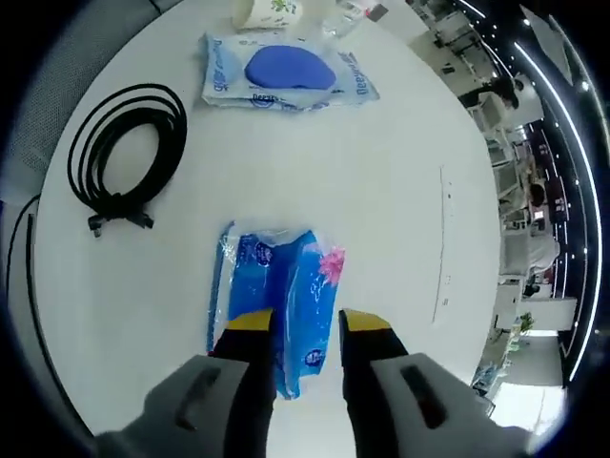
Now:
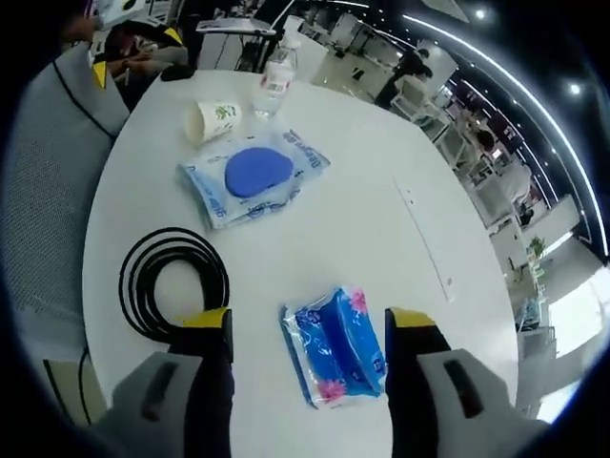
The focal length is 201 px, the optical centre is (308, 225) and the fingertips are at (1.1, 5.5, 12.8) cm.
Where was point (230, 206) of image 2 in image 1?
[235, 85]
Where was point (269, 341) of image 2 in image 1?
[195, 254]
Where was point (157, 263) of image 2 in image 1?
[127, 123]
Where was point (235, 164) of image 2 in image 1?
[268, 53]
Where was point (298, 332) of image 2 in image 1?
[234, 258]
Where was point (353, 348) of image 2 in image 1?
[287, 322]
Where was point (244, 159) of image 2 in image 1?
[281, 53]
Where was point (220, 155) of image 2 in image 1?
[257, 41]
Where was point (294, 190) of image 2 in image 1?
[322, 102]
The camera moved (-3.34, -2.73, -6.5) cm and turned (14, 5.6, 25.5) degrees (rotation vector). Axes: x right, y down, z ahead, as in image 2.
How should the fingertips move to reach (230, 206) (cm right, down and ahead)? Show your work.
In image 1: (235, 85)
Lens distortion: too large to triangulate
Depth ≈ 23.0 cm
Right of the camera ≈ -9.5 cm
Down from the camera ≈ -2.3 cm
From the fingertips = (right, down, depth) - fingertips = (-9.5, -2.3, 23.0) - (1.1, 5.5, 12.8) = (-10.6, -7.8, 10.2) cm
If I closed now, would that point be between the fingertips? no
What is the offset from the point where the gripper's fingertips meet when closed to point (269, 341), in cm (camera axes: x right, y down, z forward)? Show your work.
In image 1: (195, 254)
Lens distortion: large, but it has little effect on this depth
Corrected for the turn = (195, 254) rotated by (-14, -5.6, -25.5) degrees = (194, 370)
Shift in x = 194 - 269 = -75 px
Pixels from centre = 194 - 308 = -114 px
Depth = (focal length * move right - pixels from centre * move ahead) / shift = (201 * (-3.34) - (-114) * (-6.5)) / (-75) = (-671.34 - 741) / (-75) = -1412.34 / (-75) = 18.8 cm
Right of the camera ≈ -4.2 cm
Down from the camera ≈ 12.5 cm
From the fingertips = (right, down, depth) - fingertips = (-4.2, 12.5, 18.8) - (1.1, 5.5, 12.8) = (-5.3, 7.0, 6.0) cm
If I closed now, would that point be between the fingertips? no
